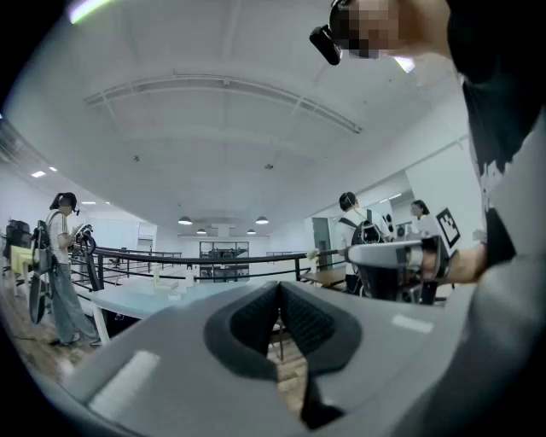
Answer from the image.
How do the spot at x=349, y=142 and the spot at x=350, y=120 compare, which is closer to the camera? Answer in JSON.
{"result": "spot at x=350, y=120"}
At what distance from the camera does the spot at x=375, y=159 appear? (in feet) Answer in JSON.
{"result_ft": 7.2}
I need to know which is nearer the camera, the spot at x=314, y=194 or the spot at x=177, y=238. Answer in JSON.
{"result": "spot at x=314, y=194"}
